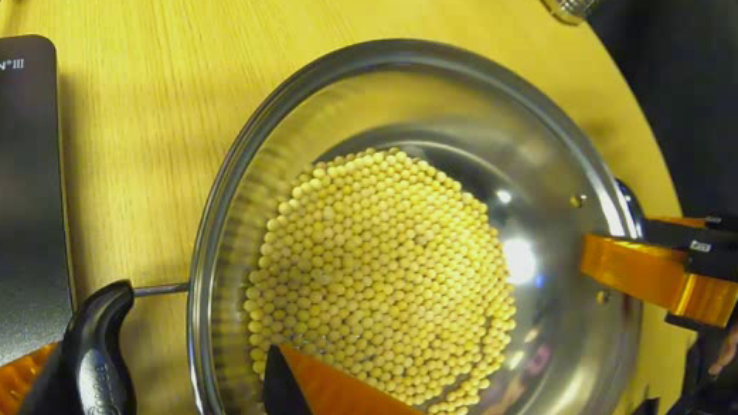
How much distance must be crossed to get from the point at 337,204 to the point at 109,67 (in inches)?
5.76

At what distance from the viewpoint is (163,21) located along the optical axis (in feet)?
0.744

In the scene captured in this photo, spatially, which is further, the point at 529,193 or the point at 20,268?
the point at 529,193

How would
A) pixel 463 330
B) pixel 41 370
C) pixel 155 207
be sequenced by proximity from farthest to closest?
pixel 463 330
pixel 155 207
pixel 41 370

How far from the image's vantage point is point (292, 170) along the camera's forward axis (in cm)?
20.6

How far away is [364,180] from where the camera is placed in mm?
234

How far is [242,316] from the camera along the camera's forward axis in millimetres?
182

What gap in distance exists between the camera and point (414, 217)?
244 millimetres

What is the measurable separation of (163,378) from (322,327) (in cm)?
7.4

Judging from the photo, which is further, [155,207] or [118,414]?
[155,207]

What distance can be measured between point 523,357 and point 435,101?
170mm

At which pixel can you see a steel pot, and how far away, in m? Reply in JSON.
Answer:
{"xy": [400, 105], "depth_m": 0.227}

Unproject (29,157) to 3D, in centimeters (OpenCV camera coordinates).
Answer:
(-12.0, -2.0, 12.8)

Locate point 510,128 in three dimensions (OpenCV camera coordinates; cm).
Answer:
(8.4, -4.7, 24.7)

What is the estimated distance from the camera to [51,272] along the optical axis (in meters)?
0.120

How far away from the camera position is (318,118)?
7.67 inches

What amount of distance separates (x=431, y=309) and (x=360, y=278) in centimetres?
4.7

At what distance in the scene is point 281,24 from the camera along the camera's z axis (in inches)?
10.56
